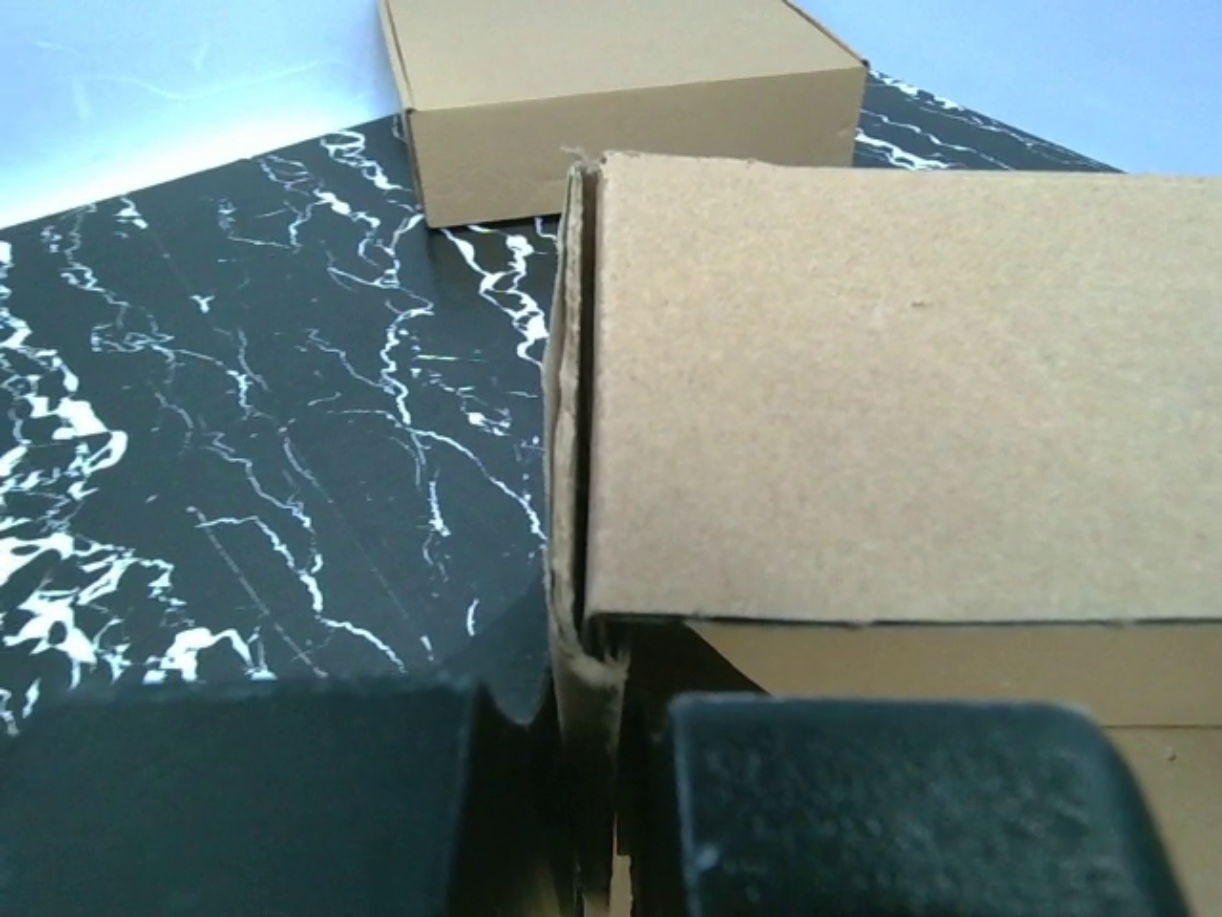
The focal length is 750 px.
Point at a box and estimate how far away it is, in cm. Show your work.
Position in the image: (510, 86)
Edge pixels: (407, 113), (858, 113)
Span in the image = 858 − 407 = 451 px
Real span ≈ 25.4 cm
Depth = focal length × real span ÷ span in the image = 750 × 25.4 ÷ 451 = 42.2 cm
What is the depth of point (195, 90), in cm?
44.9
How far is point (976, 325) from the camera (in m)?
0.07
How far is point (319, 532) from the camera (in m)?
0.27
